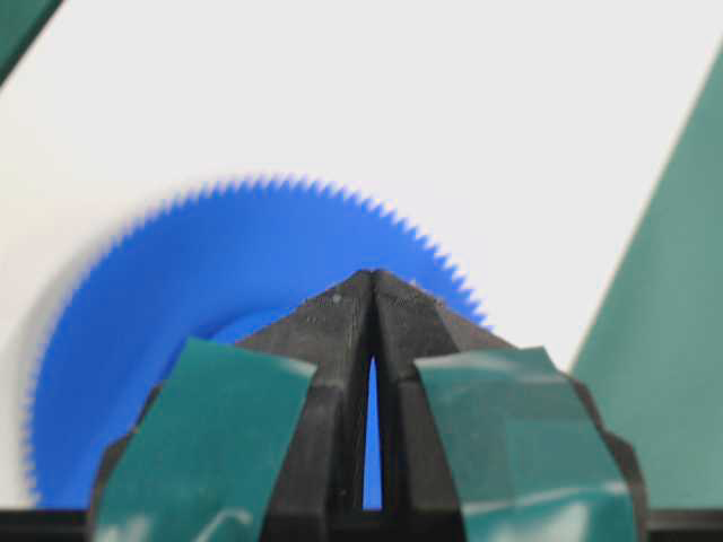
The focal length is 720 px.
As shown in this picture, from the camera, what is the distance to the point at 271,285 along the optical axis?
228 millimetres

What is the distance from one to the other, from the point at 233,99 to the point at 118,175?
0.147 ft

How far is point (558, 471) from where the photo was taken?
0.221 ft

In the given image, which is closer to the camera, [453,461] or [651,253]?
[453,461]

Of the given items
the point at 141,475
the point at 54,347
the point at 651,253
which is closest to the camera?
the point at 141,475

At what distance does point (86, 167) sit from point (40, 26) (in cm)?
5.2

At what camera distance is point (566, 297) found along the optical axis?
0.811 ft

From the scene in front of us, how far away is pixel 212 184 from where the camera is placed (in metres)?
0.23

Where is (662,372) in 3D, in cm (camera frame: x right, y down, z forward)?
(11.9, 4.0, 27.1)

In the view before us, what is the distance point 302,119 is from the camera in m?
0.24

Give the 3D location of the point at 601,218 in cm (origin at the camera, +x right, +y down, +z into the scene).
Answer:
(8.9, -1.7, 25.3)

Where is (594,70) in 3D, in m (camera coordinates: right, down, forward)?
(0.089, -0.071, 0.260)

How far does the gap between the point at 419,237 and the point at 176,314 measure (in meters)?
0.08

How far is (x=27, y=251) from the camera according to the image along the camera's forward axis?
0.22 meters

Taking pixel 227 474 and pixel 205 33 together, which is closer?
pixel 227 474

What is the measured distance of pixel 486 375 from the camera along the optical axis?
8.4 centimetres

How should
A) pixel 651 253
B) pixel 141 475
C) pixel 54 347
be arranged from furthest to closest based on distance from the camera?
pixel 651 253 → pixel 54 347 → pixel 141 475

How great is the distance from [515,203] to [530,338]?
0.152 feet

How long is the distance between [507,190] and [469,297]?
0.133ft

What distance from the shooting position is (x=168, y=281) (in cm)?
22.3

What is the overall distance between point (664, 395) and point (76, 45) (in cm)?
24.3

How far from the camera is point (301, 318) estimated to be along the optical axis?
110mm

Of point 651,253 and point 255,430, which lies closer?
point 255,430
